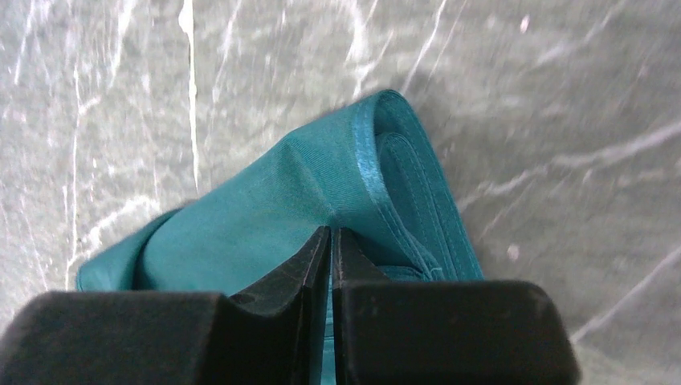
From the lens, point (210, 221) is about 0.175 meters away.
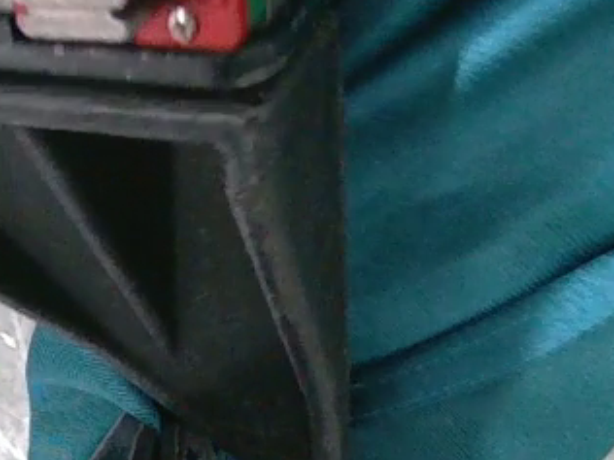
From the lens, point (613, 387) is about 0.123 meters away.
